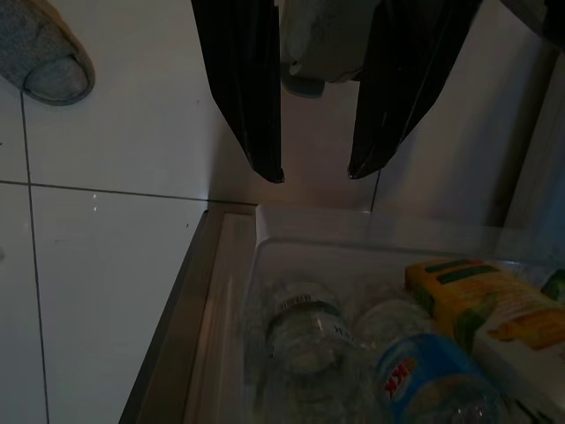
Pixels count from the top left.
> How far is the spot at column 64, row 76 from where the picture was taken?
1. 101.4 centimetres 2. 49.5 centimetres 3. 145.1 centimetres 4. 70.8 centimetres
2
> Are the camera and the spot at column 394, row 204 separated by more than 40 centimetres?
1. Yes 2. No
1
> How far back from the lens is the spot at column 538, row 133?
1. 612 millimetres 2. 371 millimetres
1
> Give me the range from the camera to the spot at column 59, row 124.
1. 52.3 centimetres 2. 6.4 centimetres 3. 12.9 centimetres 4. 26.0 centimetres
1
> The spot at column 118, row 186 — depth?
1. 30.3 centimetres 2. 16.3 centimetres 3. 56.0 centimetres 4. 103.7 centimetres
3
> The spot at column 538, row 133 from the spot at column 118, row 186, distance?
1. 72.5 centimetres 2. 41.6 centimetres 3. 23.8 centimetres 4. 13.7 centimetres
1
